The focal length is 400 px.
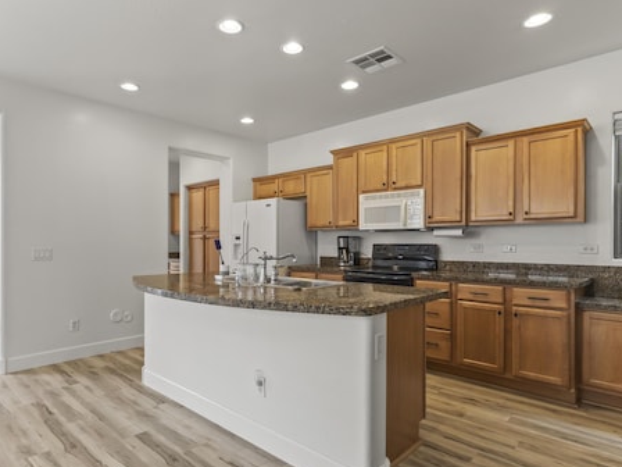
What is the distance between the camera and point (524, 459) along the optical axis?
236 centimetres

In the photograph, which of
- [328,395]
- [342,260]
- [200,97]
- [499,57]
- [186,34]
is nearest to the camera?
[328,395]

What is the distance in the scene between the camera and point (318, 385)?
2.08 m

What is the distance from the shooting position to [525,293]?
3.37 m

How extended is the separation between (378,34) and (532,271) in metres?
2.50

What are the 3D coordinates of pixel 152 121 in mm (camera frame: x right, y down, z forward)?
(-1929, -1342, 4719)

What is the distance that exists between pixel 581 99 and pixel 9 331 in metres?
5.55

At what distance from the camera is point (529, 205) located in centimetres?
364

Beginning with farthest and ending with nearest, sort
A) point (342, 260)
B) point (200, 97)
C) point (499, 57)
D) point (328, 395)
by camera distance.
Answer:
1. point (342, 260)
2. point (200, 97)
3. point (499, 57)
4. point (328, 395)

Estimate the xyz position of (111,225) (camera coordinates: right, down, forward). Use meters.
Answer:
(-2.25, -0.08, 4.32)

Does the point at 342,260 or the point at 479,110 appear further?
the point at 342,260

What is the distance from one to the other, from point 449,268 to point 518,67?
1952 millimetres

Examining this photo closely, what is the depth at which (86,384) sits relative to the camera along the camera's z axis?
3273 millimetres

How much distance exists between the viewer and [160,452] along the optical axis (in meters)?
2.24

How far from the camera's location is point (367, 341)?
6.21 ft

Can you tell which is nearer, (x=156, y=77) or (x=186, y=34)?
(x=186, y=34)

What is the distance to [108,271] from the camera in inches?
169

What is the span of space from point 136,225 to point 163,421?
2582mm

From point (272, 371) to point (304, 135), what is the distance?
414 centimetres

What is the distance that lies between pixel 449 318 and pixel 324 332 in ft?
6.77

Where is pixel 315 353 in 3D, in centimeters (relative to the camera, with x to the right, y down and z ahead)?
(2, 63, 208)

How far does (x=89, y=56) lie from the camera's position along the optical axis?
3211 mm

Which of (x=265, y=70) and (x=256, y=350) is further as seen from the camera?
(x=265, y=70)
